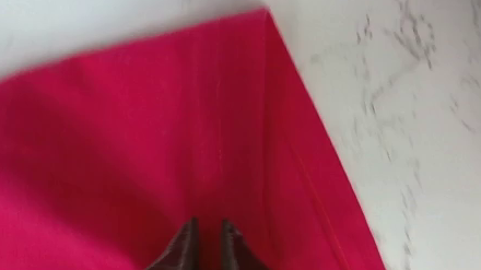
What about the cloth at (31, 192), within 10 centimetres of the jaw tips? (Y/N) Y.
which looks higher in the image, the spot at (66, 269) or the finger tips The finger tips.
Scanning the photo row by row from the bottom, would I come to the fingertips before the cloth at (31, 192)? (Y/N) Y.
